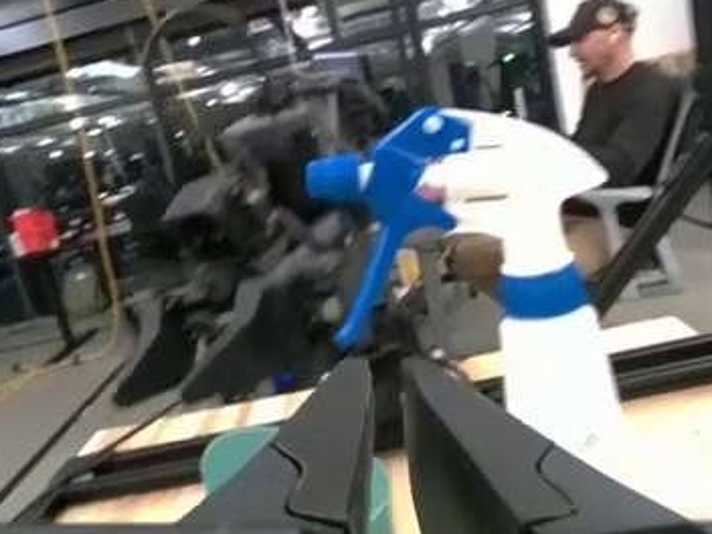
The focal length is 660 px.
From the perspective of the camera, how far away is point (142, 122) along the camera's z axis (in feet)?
14.799

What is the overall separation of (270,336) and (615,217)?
1951 millimetres

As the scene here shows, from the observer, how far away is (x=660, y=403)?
0.642 metres

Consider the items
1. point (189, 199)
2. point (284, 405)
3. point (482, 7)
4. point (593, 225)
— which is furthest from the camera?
point (482, 7)

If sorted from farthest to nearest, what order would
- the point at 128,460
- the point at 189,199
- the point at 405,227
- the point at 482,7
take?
the point at 482,7, the point at 128,460, the point at 189,199, the point at 405,227

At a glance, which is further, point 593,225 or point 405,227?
point 593,225

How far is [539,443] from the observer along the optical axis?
0.245 feet

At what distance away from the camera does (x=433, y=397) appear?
0.292 ft

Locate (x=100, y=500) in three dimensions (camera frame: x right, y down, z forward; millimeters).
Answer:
(-273, 249, 682)

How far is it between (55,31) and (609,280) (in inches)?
184.96

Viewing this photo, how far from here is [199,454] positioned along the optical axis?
2.322 ft

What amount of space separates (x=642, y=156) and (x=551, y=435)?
2.073 metres

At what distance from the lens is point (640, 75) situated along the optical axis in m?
2.204

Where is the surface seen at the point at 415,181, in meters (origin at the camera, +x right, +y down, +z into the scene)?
(0.023, -0.033, 0.256)

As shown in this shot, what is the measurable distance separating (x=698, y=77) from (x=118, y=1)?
14.901 ft

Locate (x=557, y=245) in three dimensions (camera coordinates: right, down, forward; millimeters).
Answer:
(79, -8, 263)

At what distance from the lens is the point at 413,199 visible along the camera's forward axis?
0.847ft

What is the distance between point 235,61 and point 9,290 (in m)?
2.382

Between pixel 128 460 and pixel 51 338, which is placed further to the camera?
pixel 51 338

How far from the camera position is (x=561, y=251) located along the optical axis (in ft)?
0.863

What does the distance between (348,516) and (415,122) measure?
208 mm

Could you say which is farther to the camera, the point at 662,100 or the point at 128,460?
the point at 662,100

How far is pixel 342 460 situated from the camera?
0.228 ft
